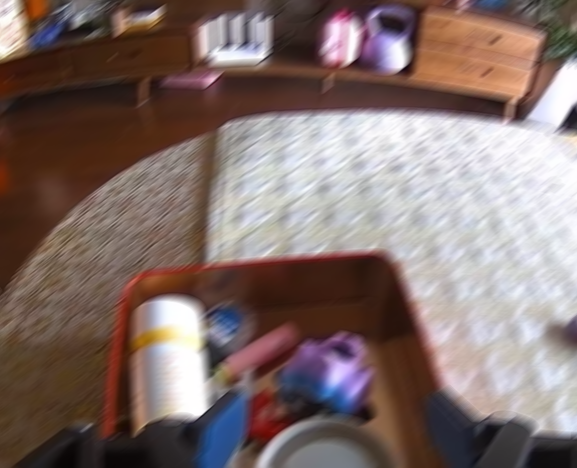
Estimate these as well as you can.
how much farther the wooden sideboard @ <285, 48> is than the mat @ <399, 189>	1294 mm
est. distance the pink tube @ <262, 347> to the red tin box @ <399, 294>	96 mm
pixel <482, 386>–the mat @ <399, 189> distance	233 mm
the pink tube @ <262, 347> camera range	272 mm
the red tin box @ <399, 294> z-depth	270 mm
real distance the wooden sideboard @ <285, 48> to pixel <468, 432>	1857 mm
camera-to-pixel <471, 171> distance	475 mm
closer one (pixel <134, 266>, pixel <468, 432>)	pixel <468, 432>
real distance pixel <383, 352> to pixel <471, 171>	288 mm
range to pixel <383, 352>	290 mm
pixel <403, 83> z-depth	1760 mm
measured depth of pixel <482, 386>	270 mm
